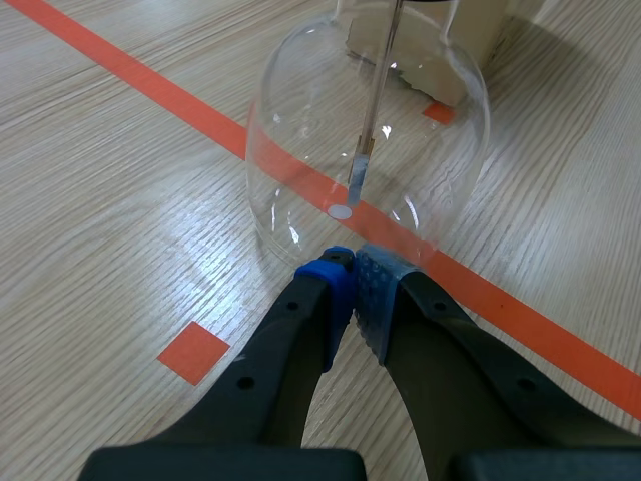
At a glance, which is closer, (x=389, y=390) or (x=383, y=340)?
(x=383, y=340)

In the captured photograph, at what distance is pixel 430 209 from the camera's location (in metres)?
0.210

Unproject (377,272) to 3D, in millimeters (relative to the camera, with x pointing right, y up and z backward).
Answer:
(14, -6, -106)

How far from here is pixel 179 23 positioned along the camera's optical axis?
0.283 metres

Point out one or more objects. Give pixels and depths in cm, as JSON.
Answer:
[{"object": "foil leaf", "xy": [360, 172], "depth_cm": 17.0}, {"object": "flask", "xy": [300, 121], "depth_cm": 23.4}]

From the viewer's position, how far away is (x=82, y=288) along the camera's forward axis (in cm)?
16.3

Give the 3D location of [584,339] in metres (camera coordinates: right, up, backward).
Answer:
(0.118, -0.041, -0.176)

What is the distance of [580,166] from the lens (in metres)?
0.245

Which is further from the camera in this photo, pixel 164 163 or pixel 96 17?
pixel 96 17

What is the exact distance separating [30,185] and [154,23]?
161mm

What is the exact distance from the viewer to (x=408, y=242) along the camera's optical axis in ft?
0.641

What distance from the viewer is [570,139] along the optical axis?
0.260 m

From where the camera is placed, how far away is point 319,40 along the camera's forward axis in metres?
0.286

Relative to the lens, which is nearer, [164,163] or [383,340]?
[383,340]

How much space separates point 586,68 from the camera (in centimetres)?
31.6

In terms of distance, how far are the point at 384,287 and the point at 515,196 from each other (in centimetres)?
15.8

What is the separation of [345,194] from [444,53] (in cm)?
12.2

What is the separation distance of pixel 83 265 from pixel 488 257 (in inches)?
7.41
